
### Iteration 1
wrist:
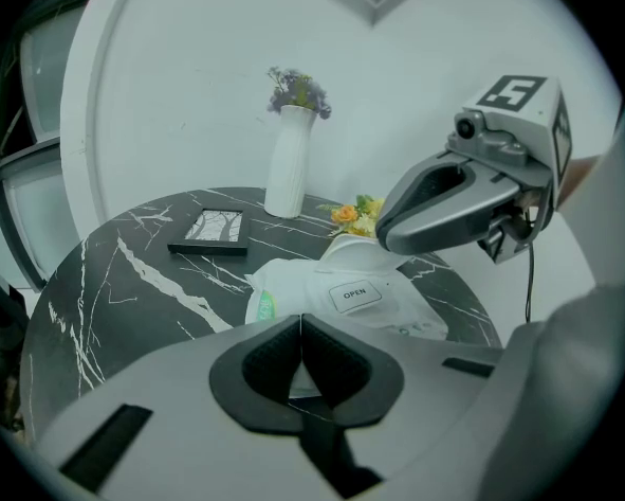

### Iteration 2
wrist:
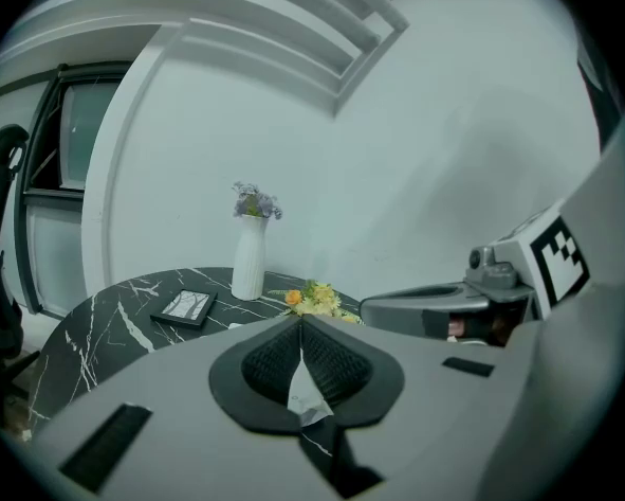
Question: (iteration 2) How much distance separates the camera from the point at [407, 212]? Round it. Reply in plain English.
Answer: About 46 cm.

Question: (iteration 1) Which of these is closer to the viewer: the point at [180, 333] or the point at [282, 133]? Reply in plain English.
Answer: The point at [180, 333], by the look of it.

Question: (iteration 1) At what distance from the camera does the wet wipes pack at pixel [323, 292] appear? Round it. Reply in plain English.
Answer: About 14 cm.

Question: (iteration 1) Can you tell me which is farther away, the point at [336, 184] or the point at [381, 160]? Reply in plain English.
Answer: I think the point at [336, 184].

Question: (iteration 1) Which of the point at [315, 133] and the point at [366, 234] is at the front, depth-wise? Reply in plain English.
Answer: Pretty sure it's the point at [366, 234].

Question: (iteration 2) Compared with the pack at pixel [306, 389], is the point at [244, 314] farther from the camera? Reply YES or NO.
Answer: YES

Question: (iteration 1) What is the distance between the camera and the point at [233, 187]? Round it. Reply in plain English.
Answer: Approximately 48 cm.

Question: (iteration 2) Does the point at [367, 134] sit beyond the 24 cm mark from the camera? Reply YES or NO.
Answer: YES

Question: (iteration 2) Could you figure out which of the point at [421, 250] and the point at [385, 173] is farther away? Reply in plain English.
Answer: The farther one is the point at [385, 173].

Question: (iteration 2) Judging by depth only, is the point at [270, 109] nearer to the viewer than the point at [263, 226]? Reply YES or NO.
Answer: NO

